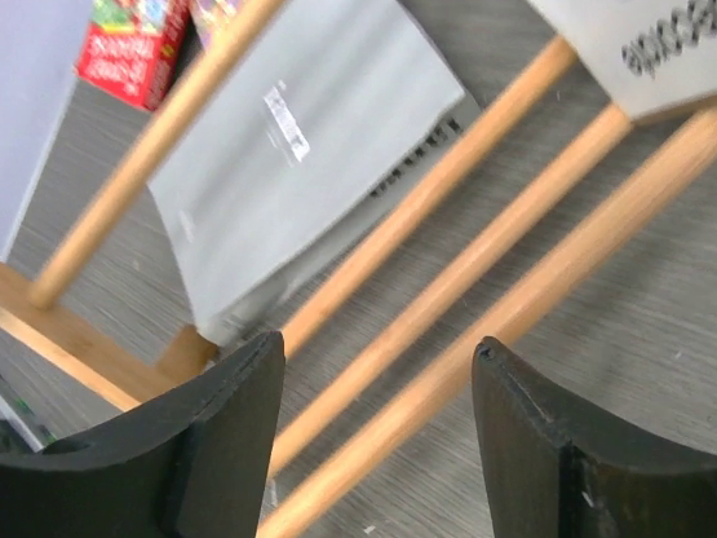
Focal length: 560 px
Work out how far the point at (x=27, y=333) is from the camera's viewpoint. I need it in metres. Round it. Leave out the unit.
0.30
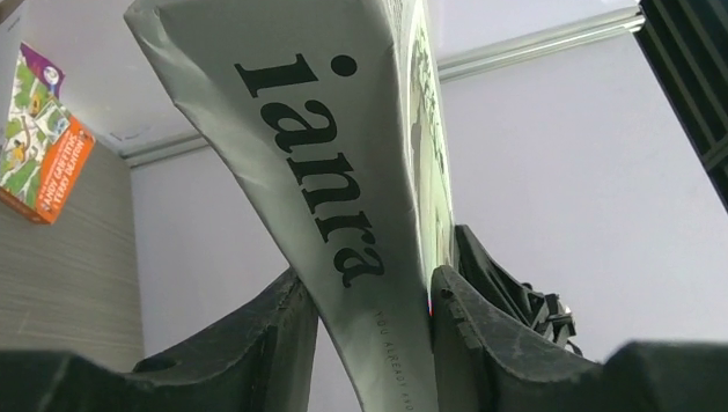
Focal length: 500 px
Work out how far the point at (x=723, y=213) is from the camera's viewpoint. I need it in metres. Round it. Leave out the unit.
0.76
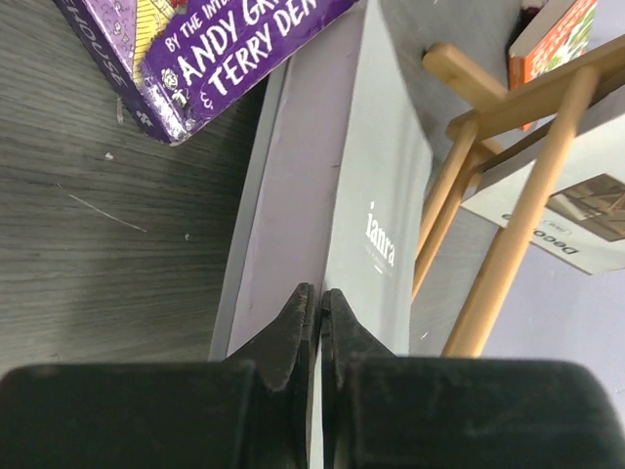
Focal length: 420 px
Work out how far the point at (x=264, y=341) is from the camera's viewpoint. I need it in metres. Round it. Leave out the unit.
0.09
